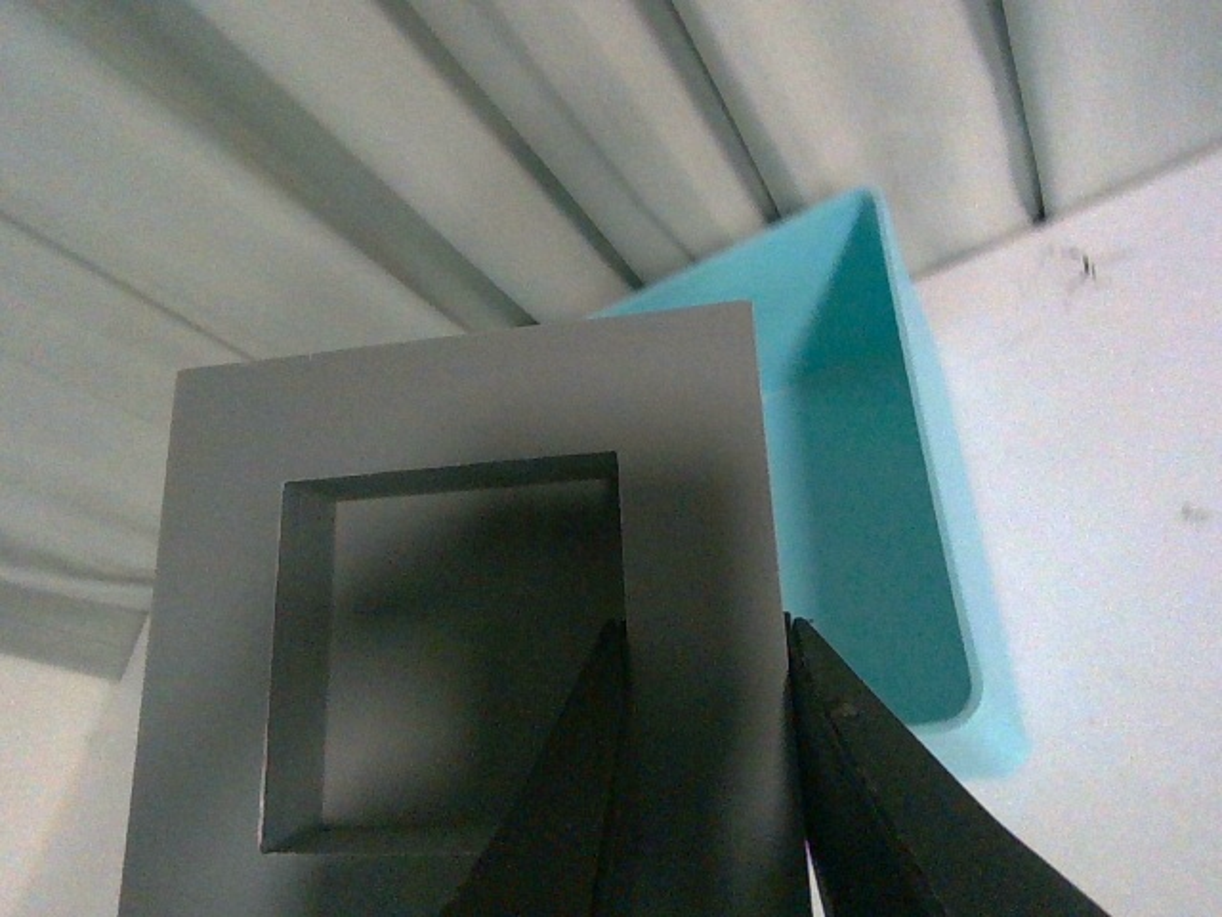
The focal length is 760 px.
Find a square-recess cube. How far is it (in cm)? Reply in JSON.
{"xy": [409, 530], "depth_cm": 11.4}
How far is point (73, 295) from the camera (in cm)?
42.7
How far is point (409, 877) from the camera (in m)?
0.09
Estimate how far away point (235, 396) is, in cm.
10.8
